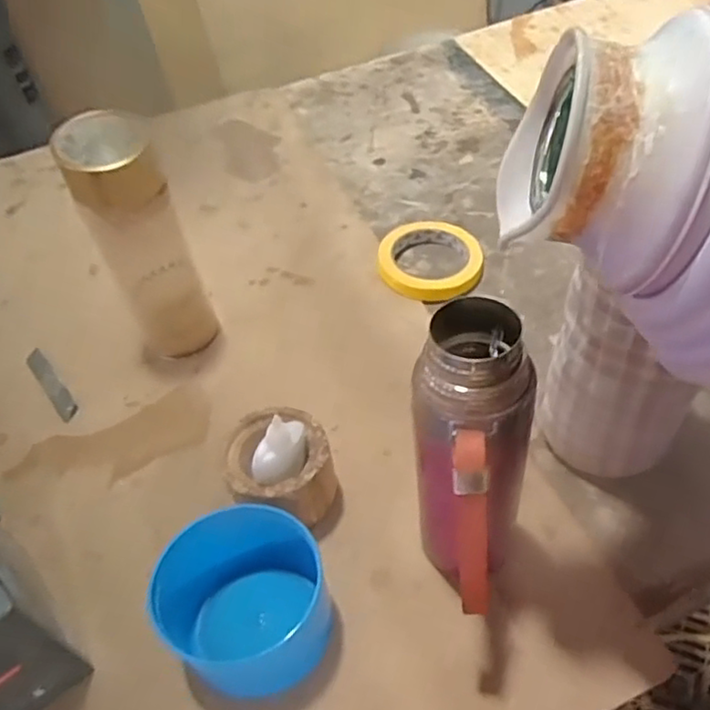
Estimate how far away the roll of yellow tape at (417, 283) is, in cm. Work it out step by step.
Endpoints: (376, 263), (484, 263)
Actual size ≈ 10.9 cm
Apparent size = 484 - 376 = 108 px
Focal length ≈ 650 px
Distance = focal length × actual size / apparent size = 650 × 10.9 / 108 = 65.6 cm
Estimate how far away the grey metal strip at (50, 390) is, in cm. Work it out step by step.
Endpoints: (31, 352), (72, 418)
Actual size ≈ 7.2 cm
Apparent size = √((72 - 31)² + (418 - 352)²) = 78 px
Distance = focal length × actual size / apparent size = 650 × 7.2 / 78 = 60.0 cm
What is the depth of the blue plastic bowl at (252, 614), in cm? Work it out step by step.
Endpoints: (240, 504), (240, 700)
Actual size ≈ 13.1 cm
Apparent size = 700 - 504 = 196 px
Distance = focal length × actual size / apparent size = 650 × 13.1 / 196 = 43.4 cm
